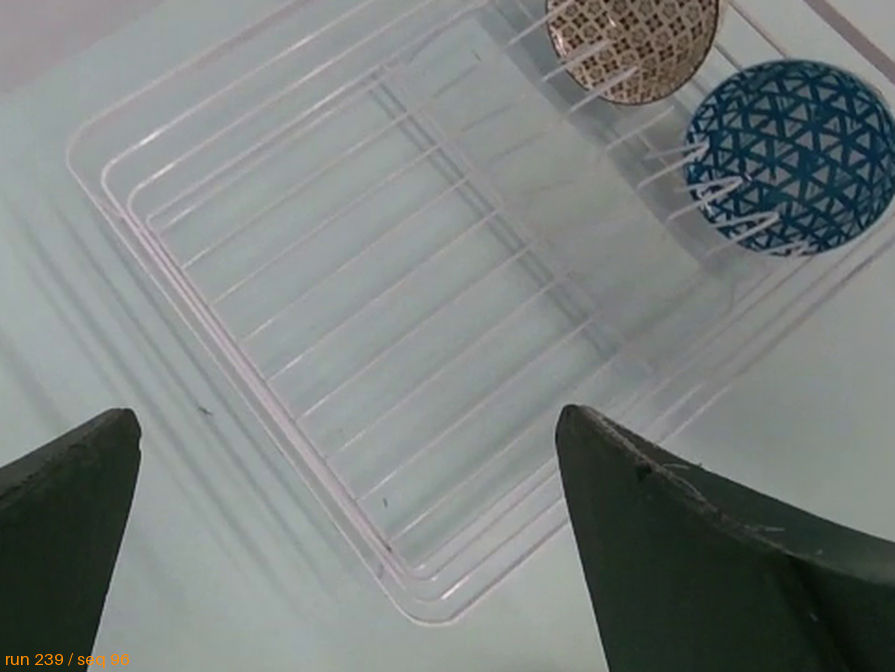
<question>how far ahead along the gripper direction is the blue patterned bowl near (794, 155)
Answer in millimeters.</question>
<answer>The approach depth from the fingertips to the blue patterned bowl near (794, 155) is about 256mm.</answer>
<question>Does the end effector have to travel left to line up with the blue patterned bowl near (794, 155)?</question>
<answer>no</answer>
